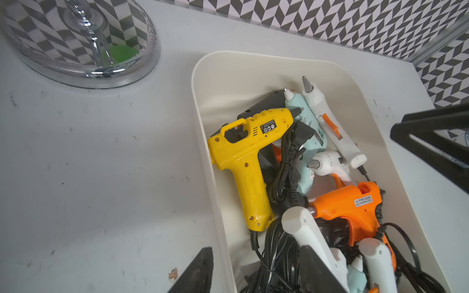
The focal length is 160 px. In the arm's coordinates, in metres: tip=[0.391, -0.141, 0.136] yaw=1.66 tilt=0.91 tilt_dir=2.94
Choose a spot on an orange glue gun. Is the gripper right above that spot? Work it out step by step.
Orange glue gun: pixel (350, 203)
Going straight down, the gripper lands at: (207, 233)
Offset right in the image: about 0.168 m
Offset up in the image: about 0.031 m
Image right, in the arm's axes = (cos(yaw), sin(yaw)) = (cos(1.66), sin(1.66)) = (-0.089, 0.996)
Image up, in the arm's axes = (-sin(yaw), cos(yaw)) = (-0.996, -0.089)
Move = offset right * image right + offset up * image up = 0.168 * (-0.089, 0.996) + 0.031 * (-0.996, -0.089) = (-0.046, 0.165) m
New position = tip + move = (0.391, -0.141) + (-0.046, 0.165) = (0.345, 0.024) m
Length of the move = sqrt((-0.046)^2 + 0.165^2) = 0.171 m
Lined up (within 0.02 m)? 0.171 >= 0.02, so no
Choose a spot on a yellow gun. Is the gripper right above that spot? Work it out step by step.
Yellow gun: pixel (266, 126)
Going straight down, the gripper lands at: (207, 233)
Offset right in the image: about 0.053 m
Offset up in the image: about 0.111 m
Image right, in the arm's axes = (cos(yaw), sin(yaw)) = (cos(1.66), sin(1.66)) = (-0.089, 0.996)
Image up, in the arm's axes = (-sin(yaw), cos(yaw)) = (-0.996, -0.089)
Move = offset right * image right + offset up * image up = 0.053 * (-0.089, 0.996) + 0.111 * (-0.996, -0.089) = (-0.115, 0.043) m
New position = tip + move = (0.391, -0.141) + (-0.115, 0.043) = (0.276, -0.098) m
Length of the move = sqrt((-0.115)^2 + 0.043^2) = 0.123 m
Lined up (within 0.02 m)? 0.123 >= 0.02, so no
